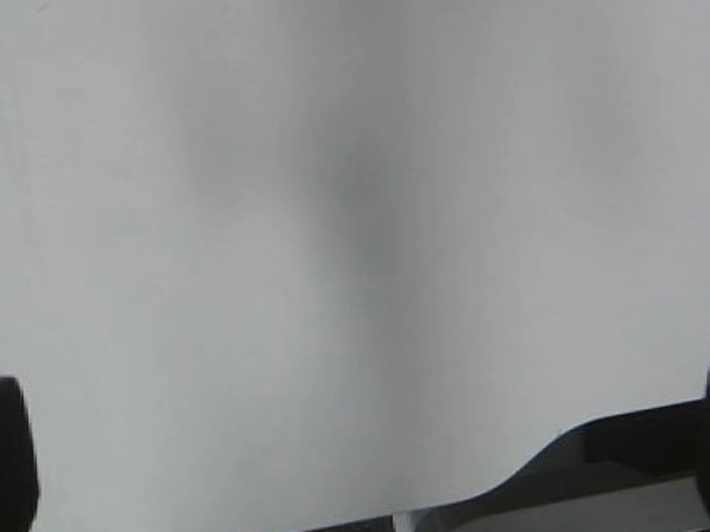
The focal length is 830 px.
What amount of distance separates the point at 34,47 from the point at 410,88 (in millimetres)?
133

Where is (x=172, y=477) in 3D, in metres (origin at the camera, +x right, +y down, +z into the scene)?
(-0.071, 0.082, 0.332)

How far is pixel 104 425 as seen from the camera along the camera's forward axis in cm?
32.6

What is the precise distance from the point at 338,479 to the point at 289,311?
0.234 ft

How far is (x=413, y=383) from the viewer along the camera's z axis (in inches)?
12.81

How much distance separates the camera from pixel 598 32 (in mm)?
295

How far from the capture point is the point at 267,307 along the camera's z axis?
317 millimetres

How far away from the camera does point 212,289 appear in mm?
315

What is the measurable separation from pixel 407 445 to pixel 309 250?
8.7 centimetres

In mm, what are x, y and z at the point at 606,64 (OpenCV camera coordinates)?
(92, -74, 298)

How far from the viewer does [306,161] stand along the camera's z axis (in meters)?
0.304

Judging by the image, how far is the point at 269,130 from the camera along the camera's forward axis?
0.301 m

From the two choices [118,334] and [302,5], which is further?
[118,334]

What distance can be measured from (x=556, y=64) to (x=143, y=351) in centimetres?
18.8

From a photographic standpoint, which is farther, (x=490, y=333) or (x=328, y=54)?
(x=490, y=333)

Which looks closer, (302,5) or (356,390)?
(302,5)

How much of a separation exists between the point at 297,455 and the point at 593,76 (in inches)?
7.23

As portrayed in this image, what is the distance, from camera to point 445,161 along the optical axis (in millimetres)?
305

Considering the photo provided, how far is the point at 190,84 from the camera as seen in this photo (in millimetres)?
296

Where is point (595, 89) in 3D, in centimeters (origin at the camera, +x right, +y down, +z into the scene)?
(8.8, -6.5, 30.0)

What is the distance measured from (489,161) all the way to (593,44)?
0.185 ft
